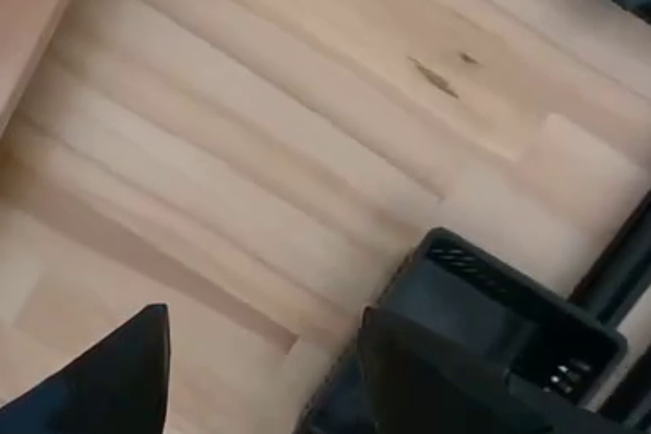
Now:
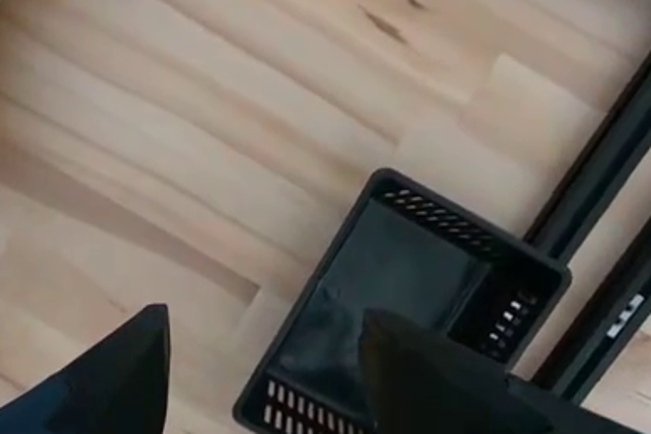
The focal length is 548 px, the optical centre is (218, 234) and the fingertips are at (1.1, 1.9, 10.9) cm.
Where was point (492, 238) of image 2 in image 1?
[537, 298]
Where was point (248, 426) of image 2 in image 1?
out of view
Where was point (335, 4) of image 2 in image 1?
[384, 54]
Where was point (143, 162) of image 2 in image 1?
[184, 205]
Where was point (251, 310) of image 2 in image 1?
[289, 361]
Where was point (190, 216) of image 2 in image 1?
[229, 261]
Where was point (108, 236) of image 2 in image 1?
[144, 278]
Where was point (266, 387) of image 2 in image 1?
out of view
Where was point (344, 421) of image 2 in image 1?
out of view
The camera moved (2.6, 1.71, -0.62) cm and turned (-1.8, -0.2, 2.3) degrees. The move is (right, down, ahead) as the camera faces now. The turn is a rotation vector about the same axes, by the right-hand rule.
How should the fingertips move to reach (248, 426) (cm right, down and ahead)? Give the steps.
Same point in image 1: out of view, so can't triangulate
Depth: about 29.4 cm
Right of the camera = (x - centre x) * depth / focal length = (248 - 218) * 29.4 / 548 = 1.6 cm
Down from the camera = (y - centre y) * depth / focal length = (426 - 234) * 29.4 / 548 = 10.3 cm
From the fingertips = (right, down, depth) - fingertips = (1.6, 10.3, 29.4) - (1.1, 1.9, 10.9) = (0.5, 8.4, 18.5) cm
Between the fingers? no
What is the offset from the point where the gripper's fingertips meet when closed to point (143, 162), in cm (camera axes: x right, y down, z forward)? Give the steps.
Same point in image 1: (184, 205)
Lens distortion: small
Corrected for the turn = (184, 205) rotated by (1.8, 0.2, -2.3) degrees = (184, 189)
Disparity in x = 184 - 143 = 41 px
Pixels from centre = 184 - 218 = -34 px
Depth = (focal length * move right - pixels from centre * move ahead) / disparity = (548 * 2.6 - (-34) * (-0.62)) / 41 = (1424.8 - 21.08) / 41 = 1403.72 / 41 = 34.2 cm
Right of the camera = (x - centre x) * depth / focal length = (143 - 218) * 34.2 / 548 = -4.7 cm
Down from the camera = (y - centre y) * depth / focal length = (162 - 234) * 34.2 / 548 = -4.5 cm
From the fingertips = (right, down, depth) - fingertips = (-4.7, -4.5, 34.2) - (1.1, 1.9, 10.9) = (-5.8, -6.4, 23.3) cm
Between the fingers? no
